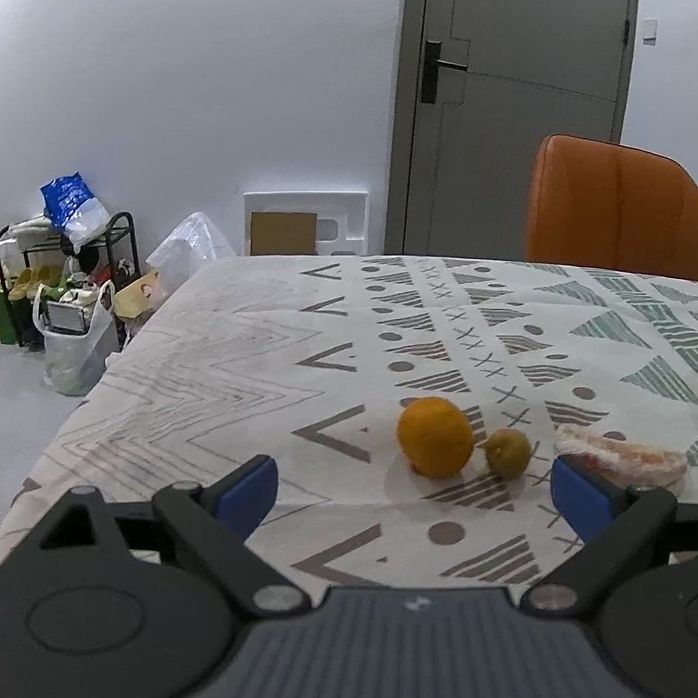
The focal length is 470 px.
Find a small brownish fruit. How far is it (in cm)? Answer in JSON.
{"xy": [508, 452], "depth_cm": 23.8}
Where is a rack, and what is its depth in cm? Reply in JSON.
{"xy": [134, 244], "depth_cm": 151.2}
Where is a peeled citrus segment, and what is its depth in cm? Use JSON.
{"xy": [630, 465], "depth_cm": 23.5}
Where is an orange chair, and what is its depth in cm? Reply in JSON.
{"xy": [623, 212], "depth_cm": 80.0}
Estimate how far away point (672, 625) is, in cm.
4.8
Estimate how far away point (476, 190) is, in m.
1.633
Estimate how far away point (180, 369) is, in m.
0.298
